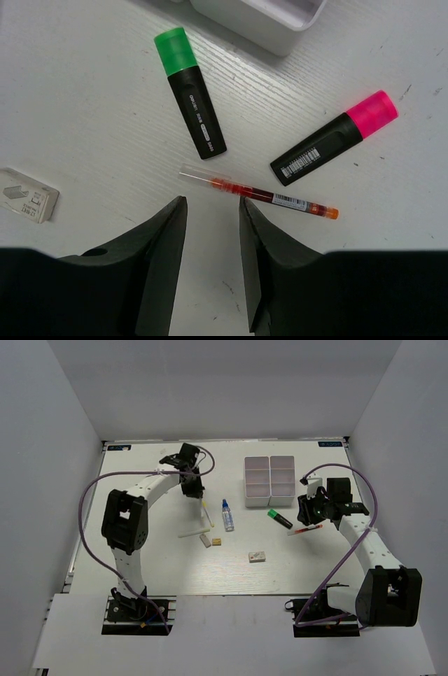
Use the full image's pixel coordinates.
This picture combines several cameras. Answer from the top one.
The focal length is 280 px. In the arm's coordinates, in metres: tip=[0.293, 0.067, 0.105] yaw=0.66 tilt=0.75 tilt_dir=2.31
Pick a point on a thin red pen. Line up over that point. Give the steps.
Thin red pen: pixel (260, 193)
Going straight down, the gripper lands at: (224, 176)
Error right in the picture ≈ 0.031 m
Error up in the picture ≈ -0.014 m
Picture right, in the arm's axes = (cos(yaw), sin(yaw)) = (cos(0.66), sin(0.66)) = (0.790, 0.613)
Picture up, in the arm's axes = (-sin(yaw), cos(yaw)) = (-0.613, 0.790)
Move = error right × picture right + error up × picture up = 0.031 × (0.790, 0.613) + (-0.014) × (-0.613, 0.790) = (0.033, 0.008) m
Goal = tip + move = (0.293, 0.067) + (0.033, 0.008) = (0.326, 0.075) m
Distance to move = √(0.033² + 0.008²) = 0.034 m
Lined up before moving (within 0.02 m)? 0.034 ≥ 0.02, so no
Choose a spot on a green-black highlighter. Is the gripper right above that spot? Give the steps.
Green-black highlighter: pixel (190, 122)
Going straight down, the gripper lands at: (224, 176)
Error right in the picture ≈ -0.028 m
Error up in the picture ≈ 0.046 m
Picture right, in the arm's axes = (cos(yaw), sin(yaw)) = (cos(0.66), sin(0.66)) = (0.790, 0.613)
Picture up, in the arm's axes = (-sin(yaw), cos(yaw)) = (-0.613, 0.790)
Move = error right × picture right + error up × picture up = -0.028 × (0.790, 0.613) + 0.046 × (-0.613, 0.790) = (-0.050, 0.019) m
Goal = tip + move = (0.293, 0.067) + (-0.050, 0.019) = (0.243, 0.086) m
Distance to move = √((-0.050)² + 0.019²) = 0.053 m
Lined up (within 0.02 m)? 0.053 ≥ 0.02, so no
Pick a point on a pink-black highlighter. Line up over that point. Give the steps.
Pink-black highlighter: pixel (334, 139)
Going straight down, the gripper lands at: (224, 176)
Error right in the picture ≈ 0.088 m
Error up in the picture ≈ 0.034 m
Picture right, in the arm's axes = (cos(yaw), sin(yaw)) = (cos(0.66), sin(0.66)) = (0.790, 0.613)
Picture up, in the arm's axes = (-sin(yaw), cos(yaw)) = (-0.613, 0.790)
Move = error right × picture right + error up × picture up = 0.088 × (0.790, 0.613) + 0.034 × (-0.613, 0.790) = (0.049, 0.081) m
Goal = tip + move = (0.293, 0.067) + (0.049, 0.081) = (0.342, 0.148) m
Distance to move = √(0.049² + 0.081²) = 0.095 m
Lined up before moving (within 0.02 m)? 0.095 ≥ 0.02, so no
